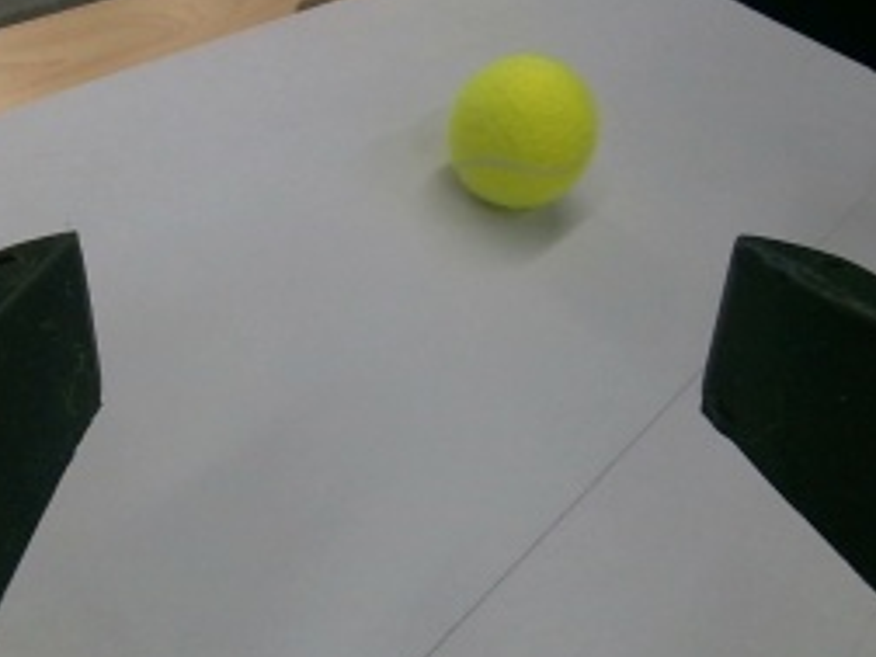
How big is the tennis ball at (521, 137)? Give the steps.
Real span ≈ 6.6 cm
Opposite edges: (521, 53), (521, 210)
Span in the image = 210 - 53 = 157 px
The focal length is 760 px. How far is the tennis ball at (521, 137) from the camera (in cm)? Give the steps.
Distance = focal length · real span / span in the image = 760 · 6.6 / 157 = 31.9 cm
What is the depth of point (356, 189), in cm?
34.7
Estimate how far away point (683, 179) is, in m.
0.39
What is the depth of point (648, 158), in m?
0.40
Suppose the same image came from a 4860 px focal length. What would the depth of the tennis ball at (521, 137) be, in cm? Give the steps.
Distance = focal length · real span / span in the image = 4860 · 6.6 / 157 = 204.3 cm
